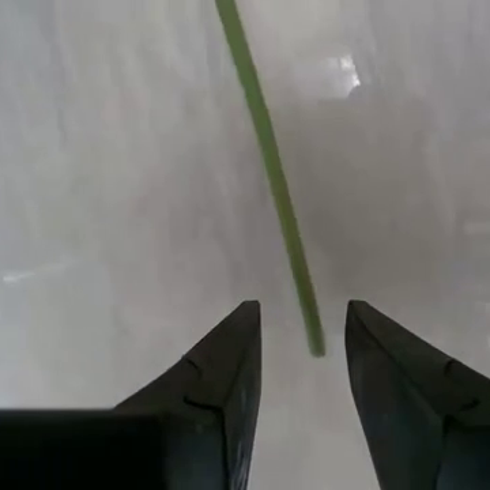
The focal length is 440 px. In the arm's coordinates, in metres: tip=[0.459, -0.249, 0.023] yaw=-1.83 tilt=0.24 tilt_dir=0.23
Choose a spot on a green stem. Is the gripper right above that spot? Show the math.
Green stem: pixel (268, 150)
Going straight down, the gripper lands at: (307, 301)
Offset right in the picture: about -0.011 m
Offset up in the picture: about 0.043 m
Picture right, in the arm's axes = (cos(yaw), sin(yaw)) = (cos(-1.83), sin(-1.83)) = (-0.256, -0.967)
Picture up, in the arm's axes = (-sin(yaw), cos(yaw)) = (0.967, -0.256)
Move = offset right * picture right + offset up * picture up = -0.011 * (-0.256, -0.967) + 0.043 * (0.967, -0.256) = (0.044, 0.000) m
New position = tip + move = (0.459, -0.249) + (0.044, 0.000) = (0.503, -0.249) m
Length of the move = sqrt(0.044^2 + 0.000^2) = 0.044 m
Lined up (within 0.02 m)? 0.044 >= 0.02, so no
